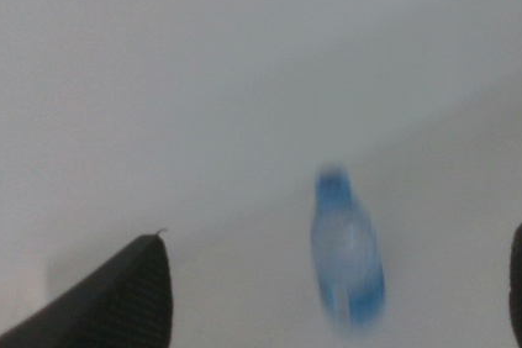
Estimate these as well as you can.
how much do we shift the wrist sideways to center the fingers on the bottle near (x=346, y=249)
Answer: right 1.6cm
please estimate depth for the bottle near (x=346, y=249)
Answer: 49.5cm
